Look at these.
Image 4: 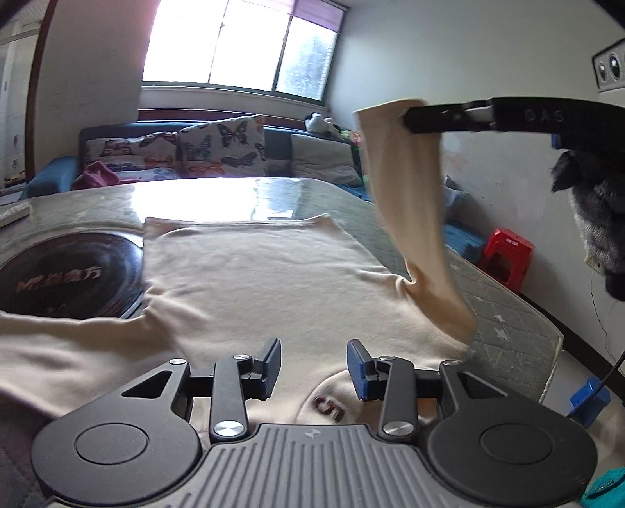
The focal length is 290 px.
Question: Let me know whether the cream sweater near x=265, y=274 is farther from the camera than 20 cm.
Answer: Yes

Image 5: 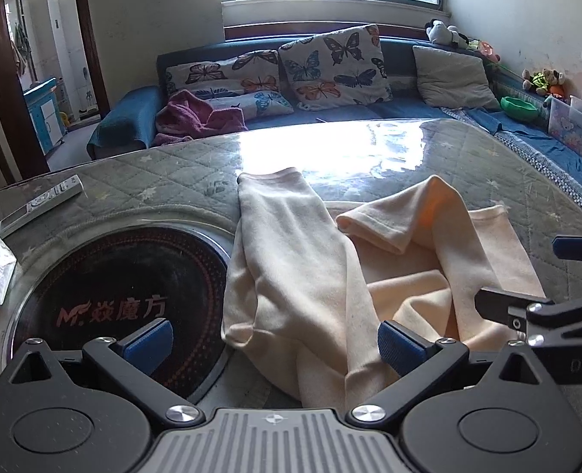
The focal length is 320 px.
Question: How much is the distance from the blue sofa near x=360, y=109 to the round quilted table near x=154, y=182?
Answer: ~149.4 cm

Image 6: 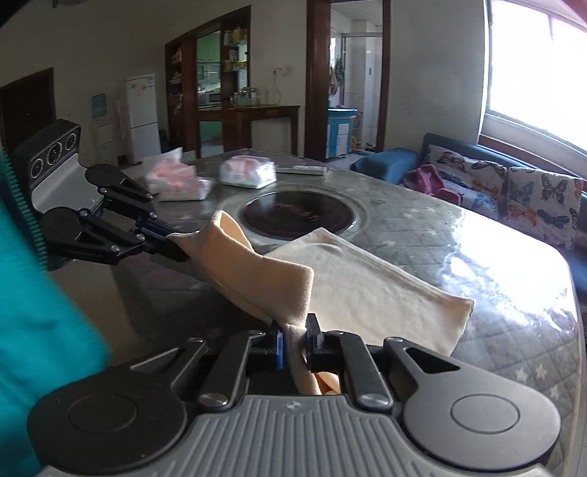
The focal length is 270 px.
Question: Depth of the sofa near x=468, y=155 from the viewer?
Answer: ~166.0 cm

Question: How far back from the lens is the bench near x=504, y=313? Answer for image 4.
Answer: ~36.1 cm

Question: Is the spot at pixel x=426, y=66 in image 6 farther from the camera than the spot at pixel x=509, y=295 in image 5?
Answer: Yes

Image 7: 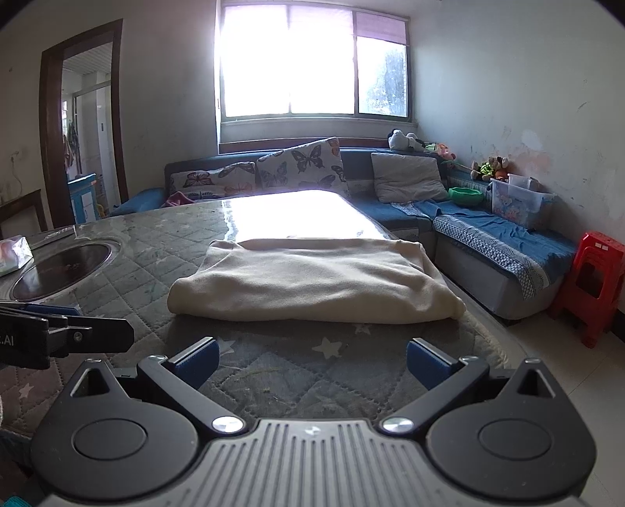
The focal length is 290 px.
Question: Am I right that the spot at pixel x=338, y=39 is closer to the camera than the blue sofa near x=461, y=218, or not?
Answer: No

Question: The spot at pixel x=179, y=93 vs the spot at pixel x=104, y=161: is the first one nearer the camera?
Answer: Yes

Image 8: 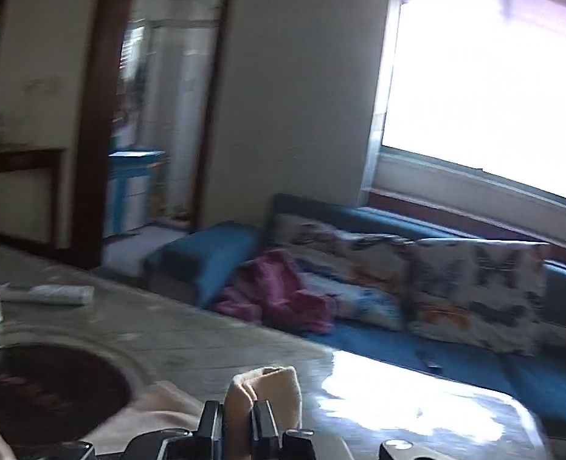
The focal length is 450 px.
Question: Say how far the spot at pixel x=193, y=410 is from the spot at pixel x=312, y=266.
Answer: ~151.9 cm

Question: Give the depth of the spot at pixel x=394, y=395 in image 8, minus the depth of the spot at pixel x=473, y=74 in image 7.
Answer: -127.1 cm

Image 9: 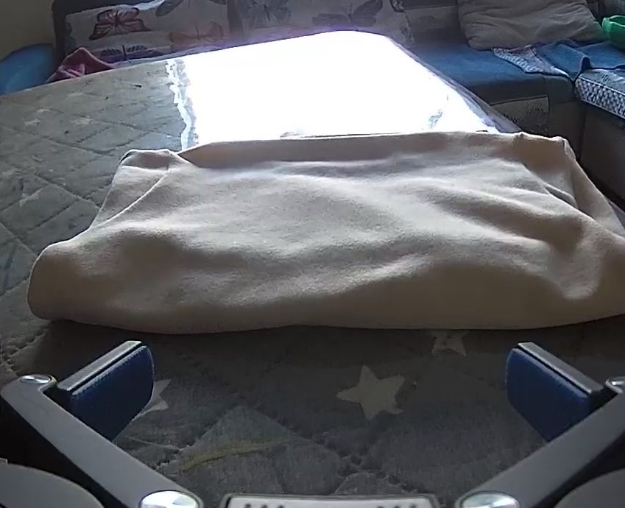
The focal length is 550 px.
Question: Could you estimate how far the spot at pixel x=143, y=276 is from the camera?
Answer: ~24.5 cm

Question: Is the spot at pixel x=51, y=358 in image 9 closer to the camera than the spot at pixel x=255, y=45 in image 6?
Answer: Yes

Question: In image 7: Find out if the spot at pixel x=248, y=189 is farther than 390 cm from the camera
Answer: No

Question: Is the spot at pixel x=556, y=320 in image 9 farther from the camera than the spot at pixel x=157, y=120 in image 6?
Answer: No

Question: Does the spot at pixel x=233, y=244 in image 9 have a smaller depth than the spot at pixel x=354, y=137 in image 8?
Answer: Yes

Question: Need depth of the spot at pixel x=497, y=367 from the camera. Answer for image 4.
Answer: ~25.7 cm

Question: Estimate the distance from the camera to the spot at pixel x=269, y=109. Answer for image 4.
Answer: ~268.7 cm

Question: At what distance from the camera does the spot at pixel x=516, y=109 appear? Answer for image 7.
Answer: ~155.3 cm

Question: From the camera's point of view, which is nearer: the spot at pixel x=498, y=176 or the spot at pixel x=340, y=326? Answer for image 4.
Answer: The spot at pixel x=340, y=326

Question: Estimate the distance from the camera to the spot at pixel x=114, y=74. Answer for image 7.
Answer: ~153.0 cm

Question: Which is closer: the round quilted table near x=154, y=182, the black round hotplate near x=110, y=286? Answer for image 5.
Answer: The black round hotplate

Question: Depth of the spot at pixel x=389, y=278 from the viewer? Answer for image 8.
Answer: ~191.7 cm

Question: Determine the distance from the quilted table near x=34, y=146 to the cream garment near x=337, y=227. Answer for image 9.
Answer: ~36.6 cm

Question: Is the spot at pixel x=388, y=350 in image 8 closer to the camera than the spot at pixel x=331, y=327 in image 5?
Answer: No

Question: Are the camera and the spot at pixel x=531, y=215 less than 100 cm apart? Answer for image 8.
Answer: No

